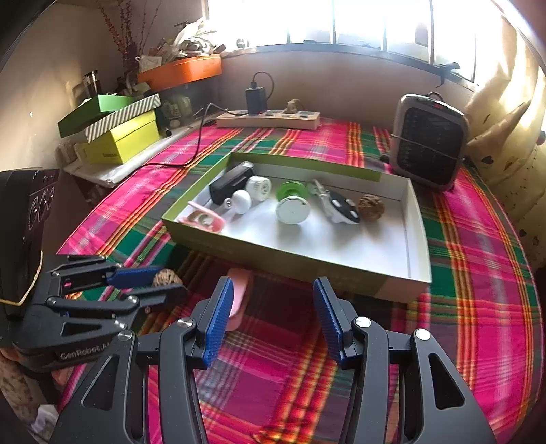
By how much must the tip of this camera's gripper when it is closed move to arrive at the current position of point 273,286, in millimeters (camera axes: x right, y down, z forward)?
(1, 11, 42)

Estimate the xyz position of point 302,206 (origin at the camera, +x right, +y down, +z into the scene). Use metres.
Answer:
(0.030, -0.022, 0.200)

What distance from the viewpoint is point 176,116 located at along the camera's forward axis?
0.545 meters

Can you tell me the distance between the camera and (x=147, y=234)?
0.746 feet

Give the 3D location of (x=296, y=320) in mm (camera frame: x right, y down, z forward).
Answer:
(20, 69, 149)

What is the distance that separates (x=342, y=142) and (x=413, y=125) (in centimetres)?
16.7

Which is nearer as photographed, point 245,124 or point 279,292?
point 279,292

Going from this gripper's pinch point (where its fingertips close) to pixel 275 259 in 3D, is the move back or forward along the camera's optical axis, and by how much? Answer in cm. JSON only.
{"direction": "forward", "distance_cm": 3.0}

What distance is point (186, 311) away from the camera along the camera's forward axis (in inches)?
6.20

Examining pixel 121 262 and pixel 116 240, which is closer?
pixel 121 262

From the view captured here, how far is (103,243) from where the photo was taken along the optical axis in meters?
0.223

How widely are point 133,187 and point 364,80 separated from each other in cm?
60.1

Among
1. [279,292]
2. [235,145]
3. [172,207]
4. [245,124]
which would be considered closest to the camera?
[279,292]

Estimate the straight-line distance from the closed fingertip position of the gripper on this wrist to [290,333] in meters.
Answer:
0.044

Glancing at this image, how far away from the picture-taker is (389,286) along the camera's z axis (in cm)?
13.4

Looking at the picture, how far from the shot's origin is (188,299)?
166 mm

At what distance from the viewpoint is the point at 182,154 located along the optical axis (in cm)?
37.8

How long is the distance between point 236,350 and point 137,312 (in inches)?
2.95

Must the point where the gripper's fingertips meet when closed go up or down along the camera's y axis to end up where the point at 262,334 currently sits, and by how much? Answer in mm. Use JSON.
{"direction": "down", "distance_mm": 41}

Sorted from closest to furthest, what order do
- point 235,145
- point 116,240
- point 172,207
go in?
1. point 172,207
2. point 116,240
3. point 235,145

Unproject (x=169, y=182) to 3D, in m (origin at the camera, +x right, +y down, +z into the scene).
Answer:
(-0.166, -0.077, 0.309)

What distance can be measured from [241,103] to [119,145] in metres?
0.416

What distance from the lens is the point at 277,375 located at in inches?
4.73

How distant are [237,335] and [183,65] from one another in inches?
24.78

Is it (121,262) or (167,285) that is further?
(121,262)

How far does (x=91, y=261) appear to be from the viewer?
136 millimetres

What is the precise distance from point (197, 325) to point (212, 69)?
689 millimetres
